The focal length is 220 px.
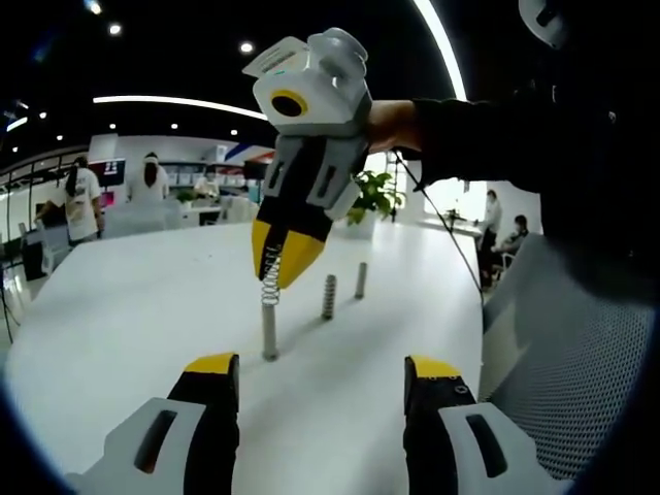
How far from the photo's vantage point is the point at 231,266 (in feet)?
1.49

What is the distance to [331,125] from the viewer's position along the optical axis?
5.51 inches

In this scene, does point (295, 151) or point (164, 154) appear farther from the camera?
point (164, 154)

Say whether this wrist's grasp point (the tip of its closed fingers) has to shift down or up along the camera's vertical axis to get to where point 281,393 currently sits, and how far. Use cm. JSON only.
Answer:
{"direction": "down", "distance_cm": 5.6}

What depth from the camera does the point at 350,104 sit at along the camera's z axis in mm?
122

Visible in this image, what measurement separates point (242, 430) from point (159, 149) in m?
5.43

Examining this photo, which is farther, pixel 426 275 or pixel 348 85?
pixel 426 275

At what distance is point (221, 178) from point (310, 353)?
5.06m

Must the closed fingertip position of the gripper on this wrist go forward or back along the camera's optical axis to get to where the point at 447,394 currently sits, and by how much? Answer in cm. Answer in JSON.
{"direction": "back", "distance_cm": 5.2}

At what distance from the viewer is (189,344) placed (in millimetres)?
187

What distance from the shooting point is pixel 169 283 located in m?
0.33

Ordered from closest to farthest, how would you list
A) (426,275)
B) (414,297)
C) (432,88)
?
(414,297) < (426,275) < (432,88)

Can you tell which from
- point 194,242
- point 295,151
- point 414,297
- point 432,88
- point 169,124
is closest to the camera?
point 295,151

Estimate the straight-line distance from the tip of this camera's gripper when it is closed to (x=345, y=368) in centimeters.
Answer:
9.2

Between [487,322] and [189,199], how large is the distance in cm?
376.4

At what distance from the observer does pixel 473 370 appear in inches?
6.82

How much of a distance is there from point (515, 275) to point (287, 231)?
36.6 centimetres

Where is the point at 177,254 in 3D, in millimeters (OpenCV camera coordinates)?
(-420, -3, 511)

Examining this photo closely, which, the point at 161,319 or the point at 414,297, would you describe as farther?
the point at 414,297

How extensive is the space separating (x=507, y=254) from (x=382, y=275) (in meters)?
3.03

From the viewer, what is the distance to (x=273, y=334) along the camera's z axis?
0.616 feet

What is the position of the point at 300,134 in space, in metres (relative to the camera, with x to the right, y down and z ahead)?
(-0.023, -0.103, 0.165)

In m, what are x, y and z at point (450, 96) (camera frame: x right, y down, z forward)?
(1.940, -2.513, 2.358)

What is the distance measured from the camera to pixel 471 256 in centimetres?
74.8

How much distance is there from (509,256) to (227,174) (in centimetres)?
557.7

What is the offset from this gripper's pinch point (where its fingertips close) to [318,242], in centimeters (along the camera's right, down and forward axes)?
(-1.0, -6.7, 4.2)

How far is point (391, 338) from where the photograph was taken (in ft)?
0.80
